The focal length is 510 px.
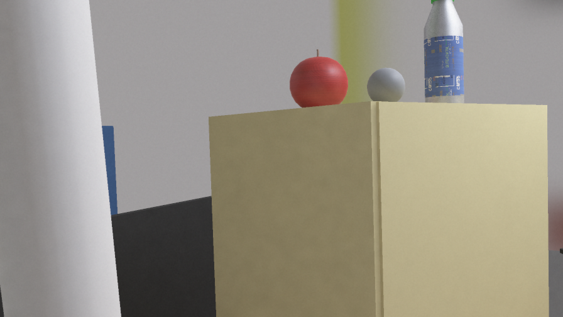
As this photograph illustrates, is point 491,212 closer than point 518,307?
Yes

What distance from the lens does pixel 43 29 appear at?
28.5 centimetres

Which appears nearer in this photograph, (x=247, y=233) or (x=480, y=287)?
(x=480, y=287)

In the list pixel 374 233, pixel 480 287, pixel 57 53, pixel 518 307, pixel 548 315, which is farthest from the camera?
pixel 548 315

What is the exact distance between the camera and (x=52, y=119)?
0.29 m

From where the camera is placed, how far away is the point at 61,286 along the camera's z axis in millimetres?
298

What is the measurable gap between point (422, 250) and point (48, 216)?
386 mm

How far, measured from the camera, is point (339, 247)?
0.54 metres

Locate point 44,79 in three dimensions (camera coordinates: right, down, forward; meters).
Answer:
(-0.133, -0.044, 0.287)

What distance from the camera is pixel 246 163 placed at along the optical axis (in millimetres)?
674

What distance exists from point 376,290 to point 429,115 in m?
0.19

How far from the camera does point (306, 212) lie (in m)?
0.58

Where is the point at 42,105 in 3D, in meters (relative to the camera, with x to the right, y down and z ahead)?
(-0.135, -0.030, 0.287)

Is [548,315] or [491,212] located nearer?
[491,212]

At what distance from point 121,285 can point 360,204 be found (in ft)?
2.18

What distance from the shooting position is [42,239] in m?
0.29

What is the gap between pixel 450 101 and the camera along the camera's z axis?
0.67 meters

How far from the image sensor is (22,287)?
0.30m

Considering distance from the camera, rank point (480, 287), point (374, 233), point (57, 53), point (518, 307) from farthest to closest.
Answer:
point (518, 307)
point (480, 287)
point (374, 233)
point (57, 53)

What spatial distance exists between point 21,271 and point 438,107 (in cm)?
43.4

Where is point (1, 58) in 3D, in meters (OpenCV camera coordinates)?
(-0.154, -0.055, 0.281)

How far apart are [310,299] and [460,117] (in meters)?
0.27

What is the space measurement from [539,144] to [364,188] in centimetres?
33.6
